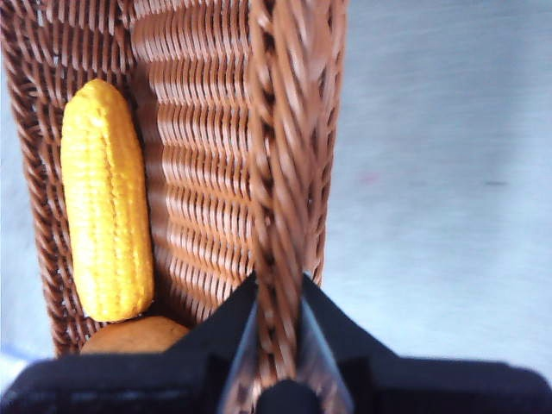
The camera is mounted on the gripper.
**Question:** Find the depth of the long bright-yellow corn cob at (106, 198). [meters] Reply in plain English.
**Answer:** It's roughly 0.211 m from the lens.

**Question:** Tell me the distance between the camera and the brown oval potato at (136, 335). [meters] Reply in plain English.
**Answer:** I'd say 0.215 m.

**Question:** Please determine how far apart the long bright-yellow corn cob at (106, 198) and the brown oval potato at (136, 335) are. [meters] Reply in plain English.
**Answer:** roughly 0.076 m

